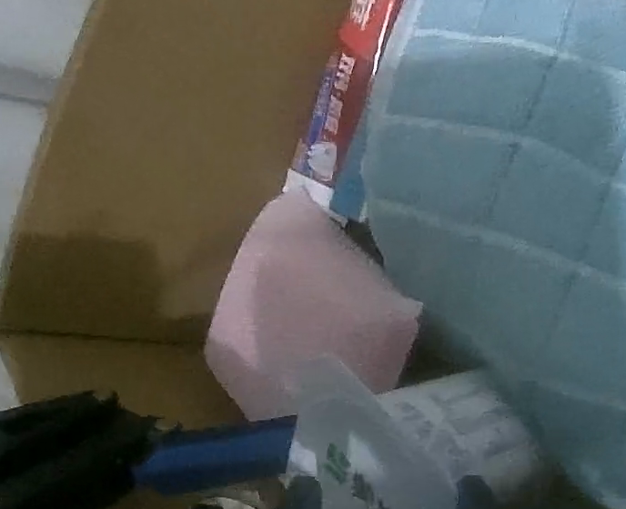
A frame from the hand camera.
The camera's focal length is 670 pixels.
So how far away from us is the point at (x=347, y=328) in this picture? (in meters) 0.242 meters, roughly.
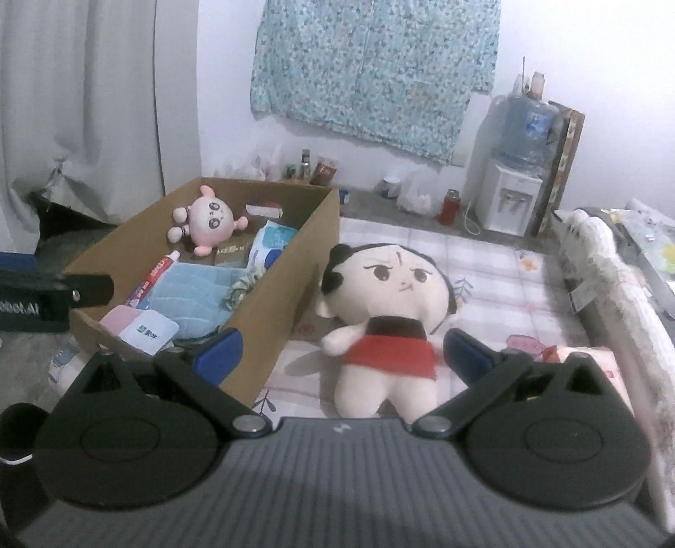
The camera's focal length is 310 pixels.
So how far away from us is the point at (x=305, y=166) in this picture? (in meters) 1.776 meters, roughly.
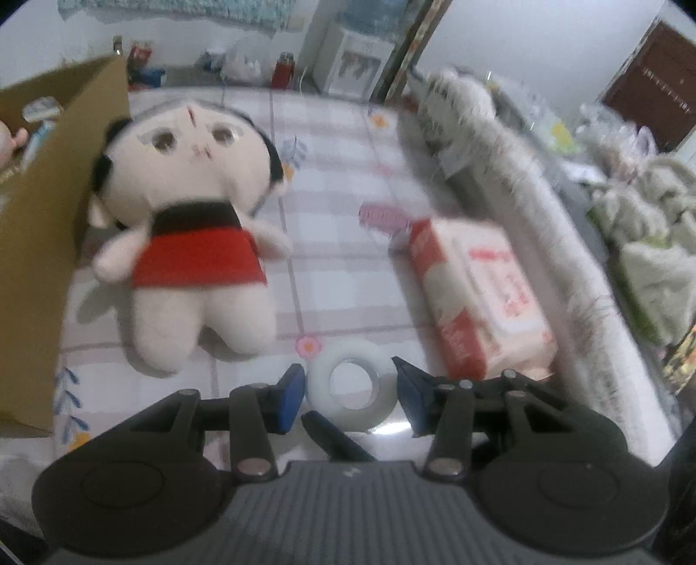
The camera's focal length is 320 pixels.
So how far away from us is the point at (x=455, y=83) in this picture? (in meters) 0.418 meters, roughly.
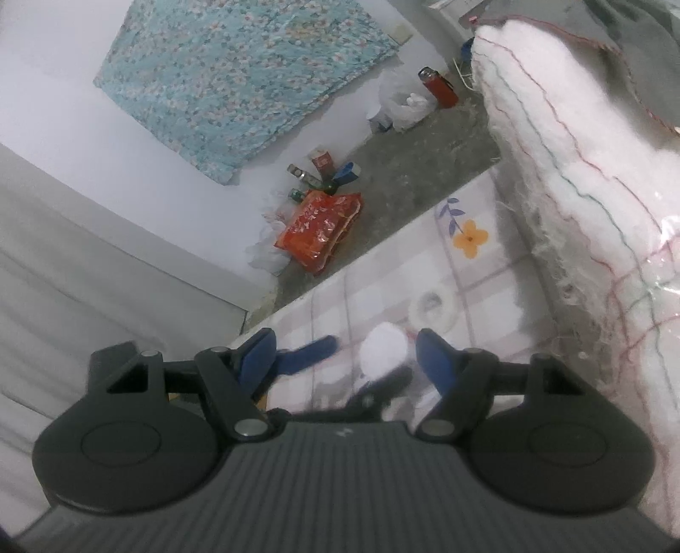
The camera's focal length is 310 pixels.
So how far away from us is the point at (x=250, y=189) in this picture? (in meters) 1.693 meters, roughly.
